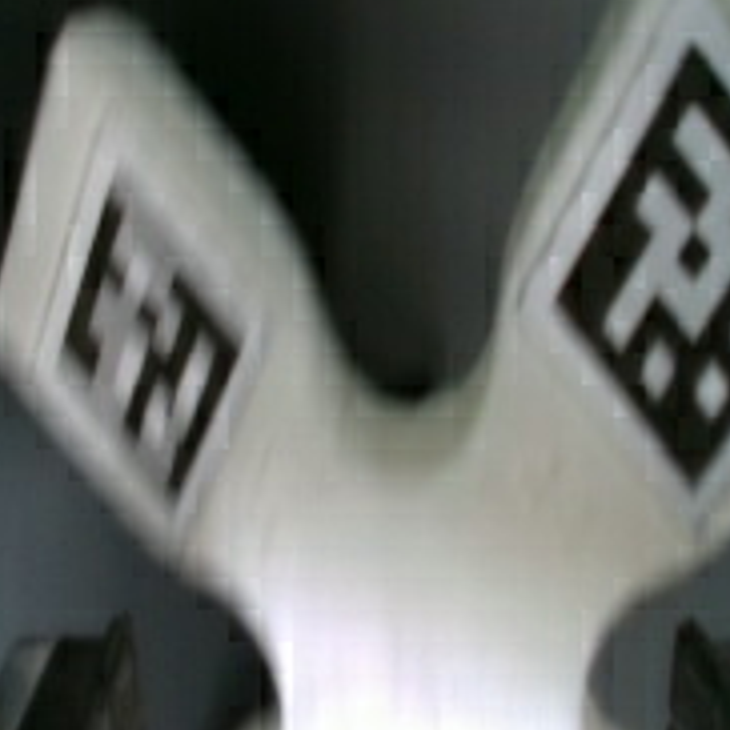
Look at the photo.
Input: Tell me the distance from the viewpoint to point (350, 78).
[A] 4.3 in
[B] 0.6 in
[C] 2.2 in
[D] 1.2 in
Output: A
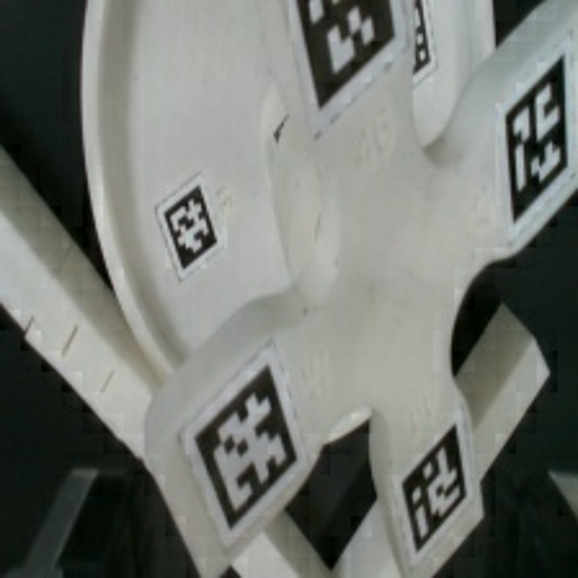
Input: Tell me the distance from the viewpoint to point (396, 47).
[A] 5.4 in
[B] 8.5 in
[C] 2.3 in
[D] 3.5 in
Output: D
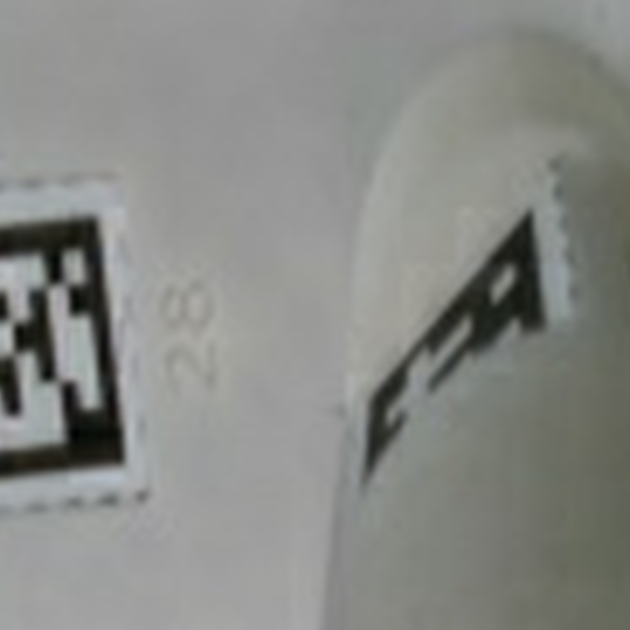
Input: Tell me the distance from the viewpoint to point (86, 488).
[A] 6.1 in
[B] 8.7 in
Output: A
